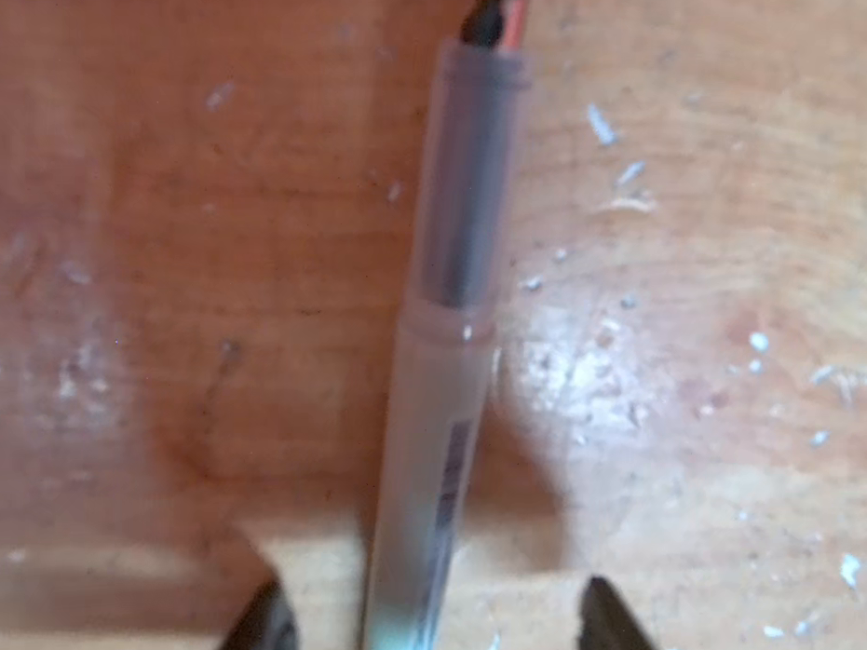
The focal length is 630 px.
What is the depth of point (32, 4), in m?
0.061
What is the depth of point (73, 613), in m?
0.089
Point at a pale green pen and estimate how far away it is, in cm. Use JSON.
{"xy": [437, 415], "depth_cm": 7.9}
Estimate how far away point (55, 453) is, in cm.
8.0
